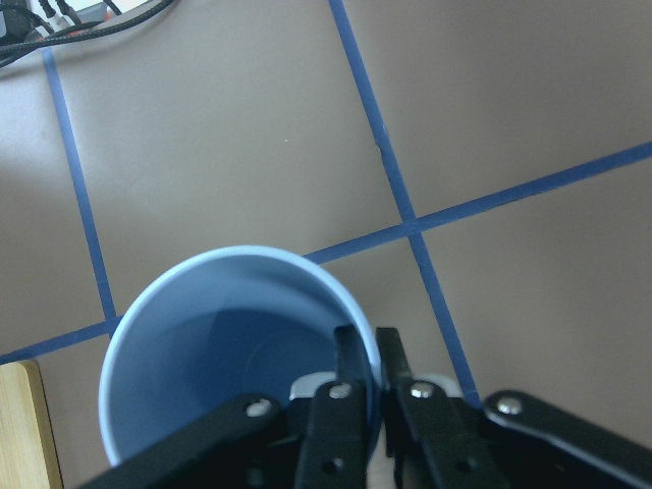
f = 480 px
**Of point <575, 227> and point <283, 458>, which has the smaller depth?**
point <283, 458>

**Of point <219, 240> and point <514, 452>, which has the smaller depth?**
point <514, 452>

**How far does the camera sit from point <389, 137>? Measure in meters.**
0.340

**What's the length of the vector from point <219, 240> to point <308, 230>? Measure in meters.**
0.068

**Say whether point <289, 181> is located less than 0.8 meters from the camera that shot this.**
Yep.

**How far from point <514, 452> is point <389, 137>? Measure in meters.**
0.267

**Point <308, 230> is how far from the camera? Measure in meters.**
0.345

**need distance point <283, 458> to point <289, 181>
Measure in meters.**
0.280

